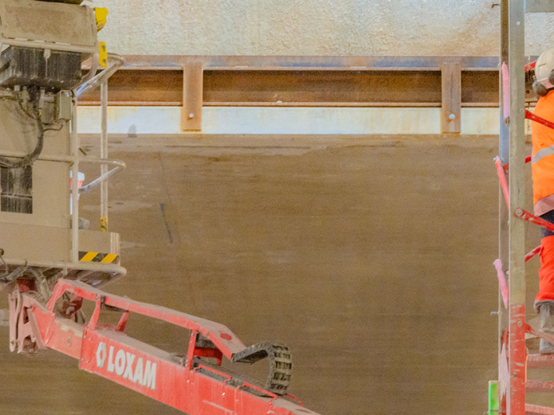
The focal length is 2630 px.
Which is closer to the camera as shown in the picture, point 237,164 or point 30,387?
point 237,164

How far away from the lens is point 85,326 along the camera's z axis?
1803 cm

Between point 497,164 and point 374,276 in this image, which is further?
point 374,276

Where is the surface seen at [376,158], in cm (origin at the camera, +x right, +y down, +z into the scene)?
(86, -43, 2280)

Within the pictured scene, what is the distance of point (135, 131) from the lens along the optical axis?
876 inches

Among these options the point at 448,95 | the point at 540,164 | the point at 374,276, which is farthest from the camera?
the point at 374,276

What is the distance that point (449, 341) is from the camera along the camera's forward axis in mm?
27997

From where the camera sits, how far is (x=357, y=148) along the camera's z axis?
2252 cm

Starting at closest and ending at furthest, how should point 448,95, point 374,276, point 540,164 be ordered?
point 540,164 < point 448,95 < point 374,276

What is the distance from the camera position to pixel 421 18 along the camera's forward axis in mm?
22529

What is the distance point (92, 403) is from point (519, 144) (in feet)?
46.8

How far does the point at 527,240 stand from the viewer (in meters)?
26.0

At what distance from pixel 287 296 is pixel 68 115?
362 inches

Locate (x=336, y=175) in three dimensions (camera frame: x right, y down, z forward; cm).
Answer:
(53, -28, 2337)

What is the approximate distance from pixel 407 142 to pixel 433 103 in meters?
0.41

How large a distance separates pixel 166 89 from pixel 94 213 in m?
2.51

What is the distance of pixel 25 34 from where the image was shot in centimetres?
1699

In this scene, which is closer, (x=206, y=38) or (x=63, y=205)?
(x=63, y=205)

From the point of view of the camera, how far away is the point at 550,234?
18074 mm

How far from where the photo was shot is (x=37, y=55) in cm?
1707

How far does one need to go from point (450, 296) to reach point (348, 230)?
2161mm

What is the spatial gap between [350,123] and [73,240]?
4915mm

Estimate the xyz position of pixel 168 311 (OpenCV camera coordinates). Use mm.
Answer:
(-686, 656, 16689)
